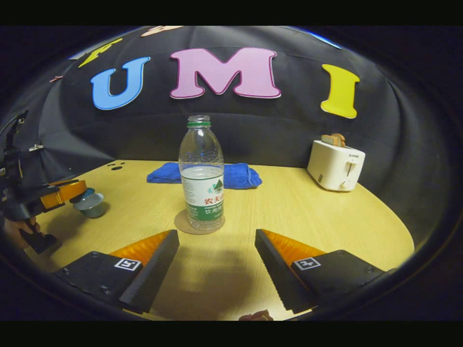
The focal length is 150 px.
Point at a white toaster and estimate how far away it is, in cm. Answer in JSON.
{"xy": [337, 162], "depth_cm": 32.9}
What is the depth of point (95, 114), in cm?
49.5
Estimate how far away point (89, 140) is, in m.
0.59
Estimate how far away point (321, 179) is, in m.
0.40
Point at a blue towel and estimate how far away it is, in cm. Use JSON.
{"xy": [242, 179], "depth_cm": 45.5}
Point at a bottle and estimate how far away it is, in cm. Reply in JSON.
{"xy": [202, 162], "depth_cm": 19.4}
